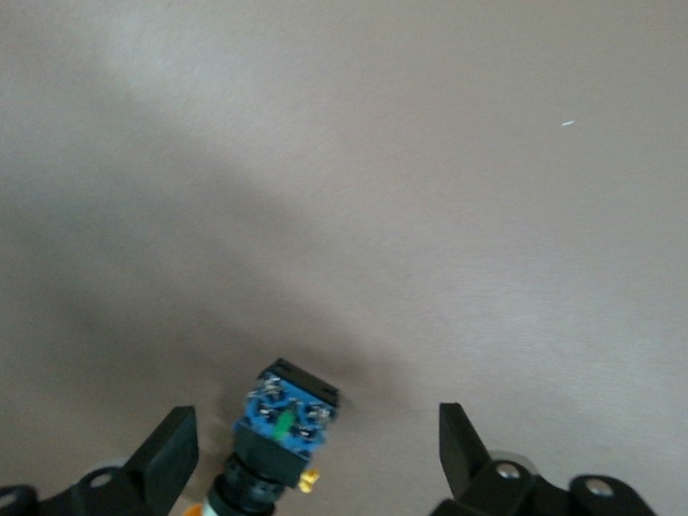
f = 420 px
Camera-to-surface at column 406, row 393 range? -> 0.197 metres
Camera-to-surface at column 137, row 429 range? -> 0.199 metres
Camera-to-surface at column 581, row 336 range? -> 0.196 metres
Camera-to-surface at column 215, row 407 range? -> 0.199 metres
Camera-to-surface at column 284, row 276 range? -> 0.200 metres
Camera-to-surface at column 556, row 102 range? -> 0.201 metres
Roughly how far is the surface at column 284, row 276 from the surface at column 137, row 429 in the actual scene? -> 0.103 metres
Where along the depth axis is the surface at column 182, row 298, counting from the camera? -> 0.201 metres
